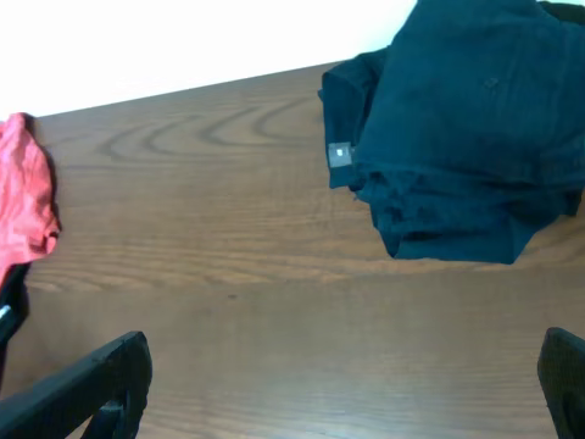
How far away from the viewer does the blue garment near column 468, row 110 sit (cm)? 43.4 centimetres.
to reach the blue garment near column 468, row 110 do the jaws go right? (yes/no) Yes.
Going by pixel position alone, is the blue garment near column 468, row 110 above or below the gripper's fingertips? Above.
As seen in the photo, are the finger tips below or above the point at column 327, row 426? Above.
